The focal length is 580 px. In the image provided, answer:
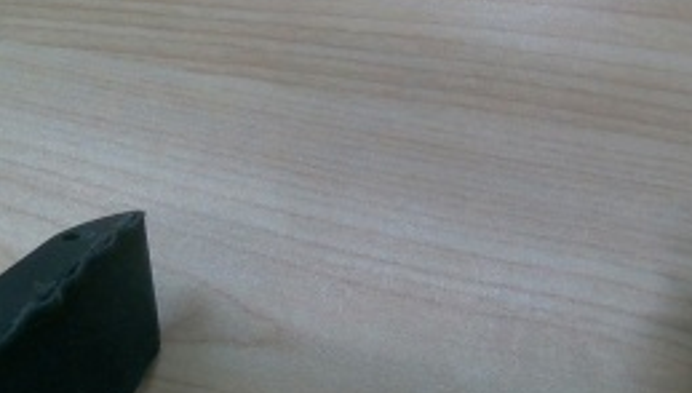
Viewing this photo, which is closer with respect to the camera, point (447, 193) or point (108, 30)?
point (447, 193)

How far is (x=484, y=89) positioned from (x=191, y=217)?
2.48 inches

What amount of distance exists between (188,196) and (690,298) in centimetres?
9.2

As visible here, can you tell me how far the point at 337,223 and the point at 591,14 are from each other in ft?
0.24

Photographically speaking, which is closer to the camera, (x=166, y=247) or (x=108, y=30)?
(x=166, y=247)

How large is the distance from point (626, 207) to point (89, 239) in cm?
8.8

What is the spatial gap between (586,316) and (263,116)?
7.2cm

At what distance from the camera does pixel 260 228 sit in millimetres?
107

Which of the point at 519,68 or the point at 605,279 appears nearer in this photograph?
the point at 605,279

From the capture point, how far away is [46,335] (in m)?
0.06

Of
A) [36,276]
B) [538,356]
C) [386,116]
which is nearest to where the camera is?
[36,276]

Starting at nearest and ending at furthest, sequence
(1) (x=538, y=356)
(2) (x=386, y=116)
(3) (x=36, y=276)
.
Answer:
(3) (x=36, y=276) < (1) (x=538, y=356) < (2) (x=386, y=116)

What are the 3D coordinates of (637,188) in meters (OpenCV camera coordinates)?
(0.055, -0.002, 0.105)

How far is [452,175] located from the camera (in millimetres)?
109

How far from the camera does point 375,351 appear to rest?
0.314ft

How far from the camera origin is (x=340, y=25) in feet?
0.42

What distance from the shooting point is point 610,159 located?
0.11 m

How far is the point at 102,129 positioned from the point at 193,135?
0.061 feet

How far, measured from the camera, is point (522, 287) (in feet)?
0.32

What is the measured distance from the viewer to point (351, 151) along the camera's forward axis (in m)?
0.11

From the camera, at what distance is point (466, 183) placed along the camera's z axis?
108 millimetres

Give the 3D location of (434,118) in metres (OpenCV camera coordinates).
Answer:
(0.018, -0.015, 0.115)

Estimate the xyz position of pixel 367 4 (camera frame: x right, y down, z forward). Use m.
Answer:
(0.005, -0.043, 0.130)
